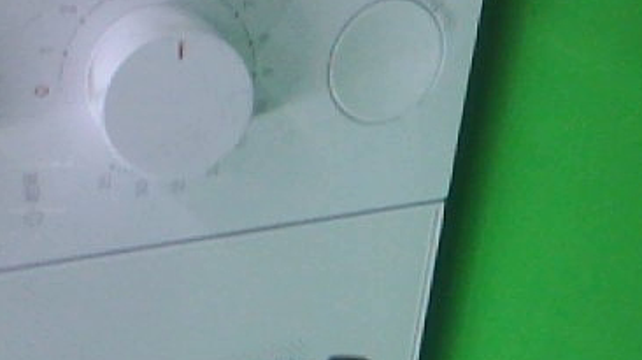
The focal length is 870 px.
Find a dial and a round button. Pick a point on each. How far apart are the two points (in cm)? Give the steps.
Dial: pixel (171, 92), depth ≈ 19.9 cm
Round button: pixel (390, 51), depth ≈ 23.5 cm
Difference in the image plane ≈ 5.5 cm
Depth difference = 23.5 - 19.9 = 3.6 cm
Total distance = √(difference in the image plane² + depth difference²) = √(5.5² + 3.6²) = 6.6 cm
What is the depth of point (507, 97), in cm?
25.8
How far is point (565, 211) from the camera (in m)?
0.240
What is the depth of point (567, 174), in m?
0.238
